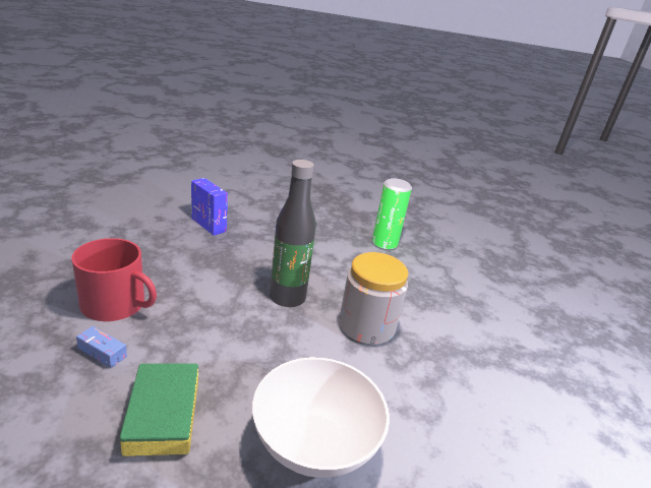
- What's the depth to the bowl at x=319, y=417? Reply in plain English.
- About 588 millimetres.
- Estimate the distance between the camera and the can at x=391, y=214. Reply in plain English.
- It's 916 millimetres away.
- What is the direct line distance between point x=208, y=483 and the can at x=391, y=214? Reply in plain English.
- That's roughly 569 millimetres.
- how far the bowl at x=319, y=417 from point x=457, y=455
Reply in plain English.
- It's about 168 millimetres.
- Range to the bottle at x=294, y=240? Reply in plain English.
- About 703 millimetres from the camera.
- Check whether the distance from the camera to point x=457, y=455 is below 860 millimetres.
- yes
- The jar at x=373, y=298 or point x=208, y=483: which one is farther away from the camera? Reply in plain English.
- The jar at x=373, y=298 is more distant.
- Please tell me whether point x=146, y=282 or point x=414, y=156 is farther from the camera. Reply in plain English.
- It would be point x=414, y=156.
